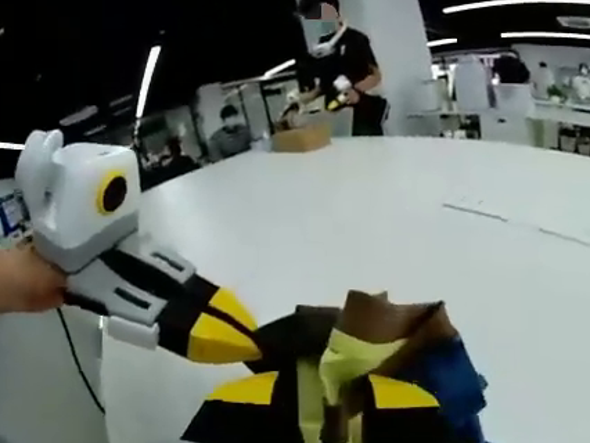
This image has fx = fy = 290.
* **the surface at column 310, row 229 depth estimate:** 504 millimeters
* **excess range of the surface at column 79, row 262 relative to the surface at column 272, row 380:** 48 millimeters
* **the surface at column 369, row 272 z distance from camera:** 344 millimeters
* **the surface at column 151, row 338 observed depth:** 144 millimeters
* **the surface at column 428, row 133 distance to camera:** 2708 millimeters
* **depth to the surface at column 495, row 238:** 333 millimeters
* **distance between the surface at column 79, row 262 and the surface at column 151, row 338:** 65 millimeters
